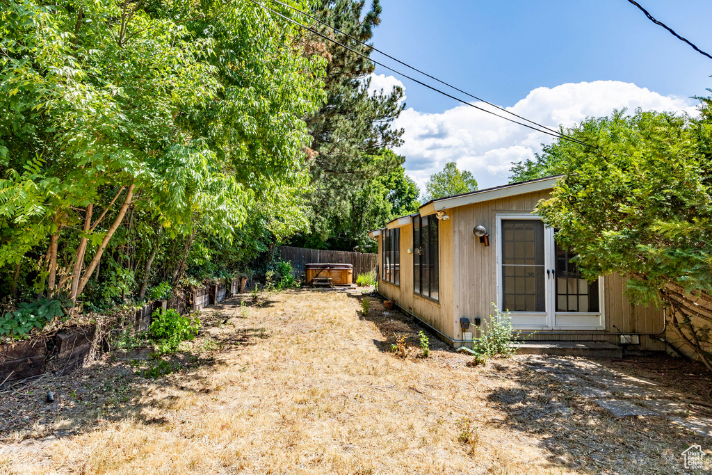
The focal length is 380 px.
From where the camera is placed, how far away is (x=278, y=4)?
5.64 meters

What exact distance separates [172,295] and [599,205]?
21.9 ft

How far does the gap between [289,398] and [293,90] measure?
13.5 feet

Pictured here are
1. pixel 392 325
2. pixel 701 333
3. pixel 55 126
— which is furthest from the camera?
pixel 392 325

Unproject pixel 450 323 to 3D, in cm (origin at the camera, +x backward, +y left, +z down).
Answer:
(-575, -144, 131)

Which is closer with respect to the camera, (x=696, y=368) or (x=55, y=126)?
(x=55, y=126)

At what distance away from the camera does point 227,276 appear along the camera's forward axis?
410 inches

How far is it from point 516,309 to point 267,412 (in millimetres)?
3960

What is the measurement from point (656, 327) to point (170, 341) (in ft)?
23.4

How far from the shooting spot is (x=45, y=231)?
3.59 m

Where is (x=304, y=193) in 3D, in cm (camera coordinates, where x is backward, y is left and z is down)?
(-1430, 195, -167)

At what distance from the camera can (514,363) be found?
16.3 ft

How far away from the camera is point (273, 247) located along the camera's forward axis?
1402 centimetres

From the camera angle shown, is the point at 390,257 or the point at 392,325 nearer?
the point at 392,325

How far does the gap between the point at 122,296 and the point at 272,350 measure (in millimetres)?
2340

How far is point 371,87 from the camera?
45.7 ft

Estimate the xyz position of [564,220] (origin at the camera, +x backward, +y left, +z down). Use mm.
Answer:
(-4250, -2368, -197)

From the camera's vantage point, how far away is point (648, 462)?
2584 millimetres

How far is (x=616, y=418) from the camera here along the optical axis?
10.8 ft

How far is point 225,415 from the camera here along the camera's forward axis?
3.29 meters

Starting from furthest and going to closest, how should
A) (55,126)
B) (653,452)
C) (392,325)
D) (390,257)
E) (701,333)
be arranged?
(390,257)
(392,325)
(701,333)
(55,126)
(653,452)

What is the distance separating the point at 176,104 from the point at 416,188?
3037 centimetres
